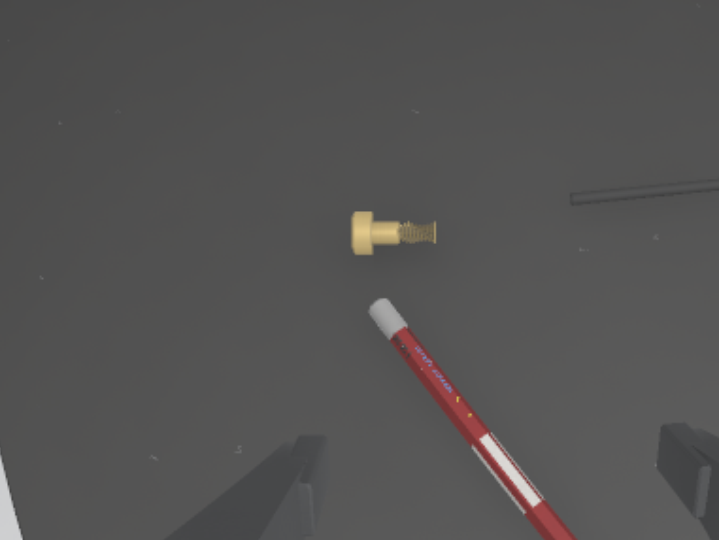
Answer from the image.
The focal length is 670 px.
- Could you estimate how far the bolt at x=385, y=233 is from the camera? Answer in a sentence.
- I'd say 0.230 m.
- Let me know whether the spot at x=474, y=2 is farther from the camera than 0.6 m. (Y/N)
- N
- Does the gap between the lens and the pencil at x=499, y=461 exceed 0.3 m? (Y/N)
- N
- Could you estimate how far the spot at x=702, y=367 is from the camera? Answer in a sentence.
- It's roughly 0.206 m from the lens.
